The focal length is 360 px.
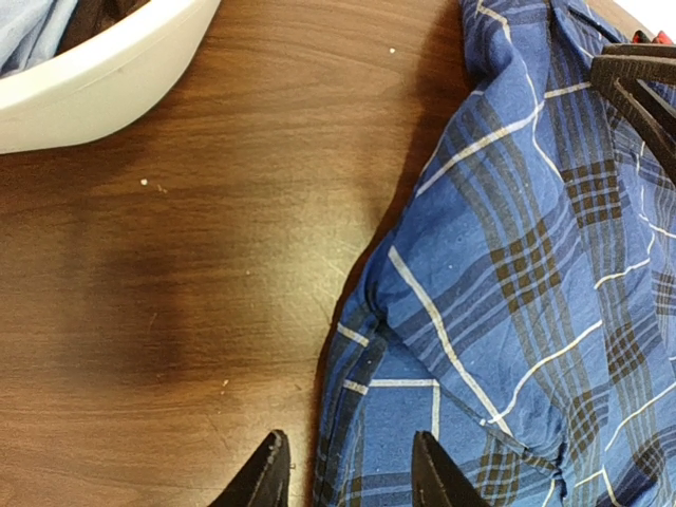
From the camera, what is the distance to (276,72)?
0.496 ft

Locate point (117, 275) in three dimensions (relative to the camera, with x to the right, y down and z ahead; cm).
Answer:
(-9.4, 0.4, 12.5)

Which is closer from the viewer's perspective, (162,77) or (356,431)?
(162,77)

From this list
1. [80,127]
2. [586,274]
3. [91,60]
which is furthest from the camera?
[586,274]

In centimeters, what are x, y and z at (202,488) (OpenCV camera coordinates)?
(-6.4, 9.9, 12.7)

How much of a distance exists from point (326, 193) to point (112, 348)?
0.375ft

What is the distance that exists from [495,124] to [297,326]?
0.118 metres

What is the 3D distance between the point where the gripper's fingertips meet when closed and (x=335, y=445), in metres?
0.041

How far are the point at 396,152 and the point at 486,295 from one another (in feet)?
0.261

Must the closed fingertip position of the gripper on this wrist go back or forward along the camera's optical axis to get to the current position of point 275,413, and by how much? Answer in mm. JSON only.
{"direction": "forward", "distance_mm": 48}

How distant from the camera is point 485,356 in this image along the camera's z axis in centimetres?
16.1

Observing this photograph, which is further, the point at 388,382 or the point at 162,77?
the point at 388,382

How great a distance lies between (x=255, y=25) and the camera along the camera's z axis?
149mm

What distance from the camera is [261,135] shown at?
147mm

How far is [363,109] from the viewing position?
16.3 centimetres

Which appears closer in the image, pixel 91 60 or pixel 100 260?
pixel 91 60

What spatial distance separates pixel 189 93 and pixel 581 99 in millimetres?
216

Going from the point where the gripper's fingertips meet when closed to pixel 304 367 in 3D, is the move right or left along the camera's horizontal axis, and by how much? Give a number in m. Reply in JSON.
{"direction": "left", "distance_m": 0.019}

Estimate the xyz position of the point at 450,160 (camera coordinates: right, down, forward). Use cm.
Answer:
(4.3, -4.3, 13.8)

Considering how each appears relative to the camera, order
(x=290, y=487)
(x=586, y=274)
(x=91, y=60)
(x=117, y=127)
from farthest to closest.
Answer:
(x=586, y=274) > (x=290, y=487) > (x=117, y=127) > (x=91, y=60)

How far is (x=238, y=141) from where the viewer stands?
144 millimetres

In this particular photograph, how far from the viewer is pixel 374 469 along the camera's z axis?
144 millimetres

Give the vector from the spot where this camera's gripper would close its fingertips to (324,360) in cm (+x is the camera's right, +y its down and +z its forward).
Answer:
(-1.1, -1.2, 5.6)

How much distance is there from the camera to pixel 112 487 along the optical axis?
115 mm

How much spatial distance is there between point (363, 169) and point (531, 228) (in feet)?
0.265

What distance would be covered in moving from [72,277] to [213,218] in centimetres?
6.8

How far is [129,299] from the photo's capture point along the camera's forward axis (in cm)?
12.6
